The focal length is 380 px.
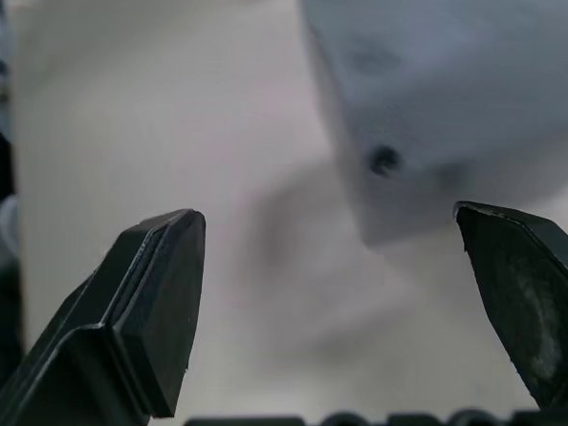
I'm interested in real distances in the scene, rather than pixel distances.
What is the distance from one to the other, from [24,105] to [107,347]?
0.196 m

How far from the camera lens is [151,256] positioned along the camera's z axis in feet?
0.226

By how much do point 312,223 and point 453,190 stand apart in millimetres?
65

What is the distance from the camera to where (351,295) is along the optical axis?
0.128 m

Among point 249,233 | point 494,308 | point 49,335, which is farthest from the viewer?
point 249,233

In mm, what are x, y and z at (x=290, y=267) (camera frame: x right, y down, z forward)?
(2, 20, 136)

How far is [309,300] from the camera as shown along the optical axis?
13.0 centimetres

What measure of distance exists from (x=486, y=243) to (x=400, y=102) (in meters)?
0.040

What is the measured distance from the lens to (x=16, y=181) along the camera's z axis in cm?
17.7

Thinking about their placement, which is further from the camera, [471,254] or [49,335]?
[471,254]

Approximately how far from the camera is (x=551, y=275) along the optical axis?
0.064m

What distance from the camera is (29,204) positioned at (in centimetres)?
17.3

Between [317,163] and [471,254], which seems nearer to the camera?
[471,254]

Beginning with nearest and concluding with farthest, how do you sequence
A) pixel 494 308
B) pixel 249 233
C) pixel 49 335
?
pixel 49 335 → pixel 494 308 → pixel 249 233

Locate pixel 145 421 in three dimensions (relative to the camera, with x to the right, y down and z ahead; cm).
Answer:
(-2.5, 3.7, 6.7)

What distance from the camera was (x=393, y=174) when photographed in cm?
7.3

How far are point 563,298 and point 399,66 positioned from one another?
53mm

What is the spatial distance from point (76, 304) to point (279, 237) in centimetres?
8.7

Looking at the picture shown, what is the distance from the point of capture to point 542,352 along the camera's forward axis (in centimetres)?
6.7

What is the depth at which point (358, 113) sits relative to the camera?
0.250ft

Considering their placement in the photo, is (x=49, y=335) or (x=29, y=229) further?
(x=29, y=229)

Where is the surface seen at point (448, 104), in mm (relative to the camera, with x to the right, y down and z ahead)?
(32, -21, 72)

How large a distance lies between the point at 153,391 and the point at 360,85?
0.231 ft
